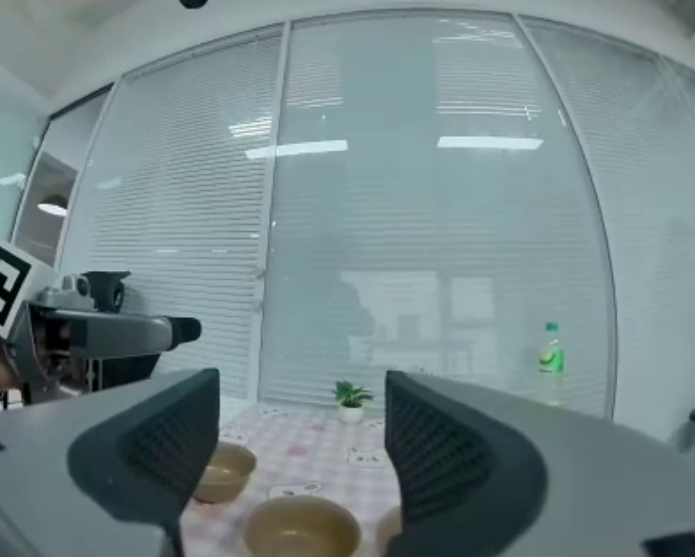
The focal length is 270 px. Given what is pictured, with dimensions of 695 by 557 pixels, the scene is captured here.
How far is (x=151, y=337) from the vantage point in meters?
0.147

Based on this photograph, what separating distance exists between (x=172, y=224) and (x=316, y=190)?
0.541 m

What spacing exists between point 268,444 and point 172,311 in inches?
22.20

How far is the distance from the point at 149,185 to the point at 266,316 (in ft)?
2.446

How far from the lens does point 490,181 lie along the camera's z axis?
762 mm

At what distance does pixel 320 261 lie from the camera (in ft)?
2.514

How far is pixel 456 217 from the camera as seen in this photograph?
0.758m

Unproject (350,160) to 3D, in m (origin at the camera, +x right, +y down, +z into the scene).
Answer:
(0.016, -0.373, 0.799)

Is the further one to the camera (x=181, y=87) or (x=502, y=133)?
(x=181, y=87)

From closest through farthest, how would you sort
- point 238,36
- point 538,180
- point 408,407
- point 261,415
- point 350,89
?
point 408,407
point 261,415
point 538,180
point 350,89
point 238,36

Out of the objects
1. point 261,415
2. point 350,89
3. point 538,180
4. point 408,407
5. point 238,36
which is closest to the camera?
point 408,407

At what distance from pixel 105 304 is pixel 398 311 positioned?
88.8 centimetres

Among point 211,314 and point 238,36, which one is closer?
point 211,314

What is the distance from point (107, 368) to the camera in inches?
7.55

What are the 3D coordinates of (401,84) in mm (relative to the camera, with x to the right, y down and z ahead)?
(221, -693, 826)

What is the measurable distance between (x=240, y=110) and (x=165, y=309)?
0.811m

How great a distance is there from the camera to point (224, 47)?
0.942 meters

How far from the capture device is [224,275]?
30.55 inches

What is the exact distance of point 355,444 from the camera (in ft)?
1.706

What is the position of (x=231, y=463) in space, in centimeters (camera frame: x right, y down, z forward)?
(-16.3, 28.7, 34.4)

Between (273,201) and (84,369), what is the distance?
708 mm

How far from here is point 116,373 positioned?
195 mm
